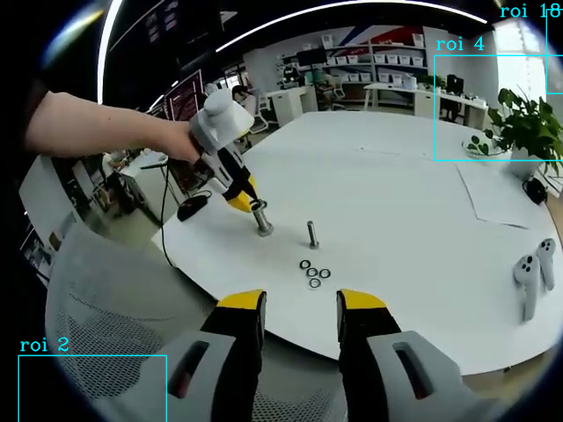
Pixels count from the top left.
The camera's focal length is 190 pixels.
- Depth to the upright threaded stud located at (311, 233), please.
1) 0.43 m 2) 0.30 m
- 2
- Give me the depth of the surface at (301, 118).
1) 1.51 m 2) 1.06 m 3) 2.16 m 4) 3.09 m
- 2
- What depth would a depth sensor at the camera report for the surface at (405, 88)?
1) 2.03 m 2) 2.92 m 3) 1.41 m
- 1
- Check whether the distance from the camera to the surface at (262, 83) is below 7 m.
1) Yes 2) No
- 1
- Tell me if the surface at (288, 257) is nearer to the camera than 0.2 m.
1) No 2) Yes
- 1
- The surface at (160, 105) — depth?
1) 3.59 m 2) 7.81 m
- 1
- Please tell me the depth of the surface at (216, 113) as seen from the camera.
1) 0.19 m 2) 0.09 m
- 1
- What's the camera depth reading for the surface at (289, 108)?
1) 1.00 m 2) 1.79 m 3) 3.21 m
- 3
